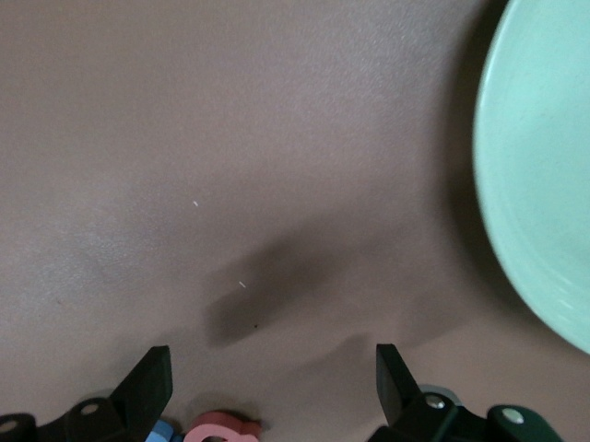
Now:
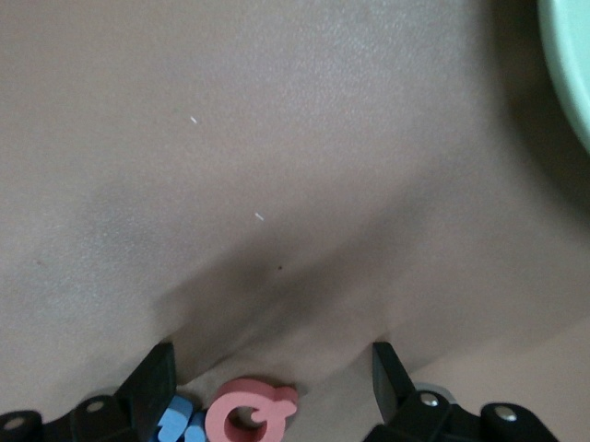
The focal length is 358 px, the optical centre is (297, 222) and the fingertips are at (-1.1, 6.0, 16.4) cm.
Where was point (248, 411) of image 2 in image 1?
[219, 439]
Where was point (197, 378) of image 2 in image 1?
[179, 406]
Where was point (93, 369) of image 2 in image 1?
[85, 376]
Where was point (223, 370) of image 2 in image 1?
[201, 402]
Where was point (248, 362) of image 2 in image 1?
[222, 399]
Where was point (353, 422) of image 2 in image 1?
out of view
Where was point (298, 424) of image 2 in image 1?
out of view
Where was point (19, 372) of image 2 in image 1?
[16, 375]
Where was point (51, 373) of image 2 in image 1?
[45, 377]
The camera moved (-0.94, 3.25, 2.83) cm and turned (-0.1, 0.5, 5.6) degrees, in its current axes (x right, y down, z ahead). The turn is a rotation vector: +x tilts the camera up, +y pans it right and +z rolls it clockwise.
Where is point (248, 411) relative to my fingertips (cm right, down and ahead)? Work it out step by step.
In image 1: (219, 439)
Lens distortion: small
Corrected for the turn = (219, 439) rotated by (0.1, -0.5, -5.6) degrees = (237, 445)
Parallax in y = 445 - 411 = 34 px
Pixels from centre = 445 - 222 = 223 px
Depth = (focal length * move down - pixels from centre * move ahead) / parallax = (358 * 3.25 - 223 * 2.83) / 34 = (1163.5 - 631.09) / 34 = 532.41 / 34 = 15.7 cm
Right of the camera = (x - centre x) * depth / focal length = (248 - 297) * 15.7 / 358 = -2.1 cm
Down from the camera = (y - centre y) * depth / focal length = (411 - 222) * 15.7 / 358 = 8.3 cm
From the fingertips = (right, down, depth) - fingertips = (-2.1, 8.3, 15.7) - (-1.1, 6.0, 16.4) = (-1.0, 2.3, -0.7) cm
Would closing now pinch that exact spot? no
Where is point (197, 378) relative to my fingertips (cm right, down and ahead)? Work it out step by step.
In image 1: (179, 406)
Lens distortion: small
Corrected for the turn = (179, 406) rotated by (0.1, -0.5, -5.6) degrees = (194, 417)
Parallax in y = 417 - 378 = 39 px
Pixels from centre = 417 - 222 = 195 px
Depth = (focal length * move down - pixels from centre * move ahead) / parallax = (358 * 3.25 - 195 * 2.83) / 39 = (1163.5 - 551.85) / 39 = 611.65 / 39 = 15.7 cm
Right of the camera = (x - centre x) * depth / focal length = (197 - 297) * 15.7 / 358 = -4.4 cm
Down from the camera = (y - centre y) * depth / focal length = (378 - 222) * 15.7 / 358 = 6.8 cm
From the fingertips = (right, down, depth) - fingertips = (-4.4, 6.8, 15.7) - (-1.1, 6.0, 16.4) = (-3.3, 0.8, -0.7) cm
Would closing now pinch that exact spot? maybe
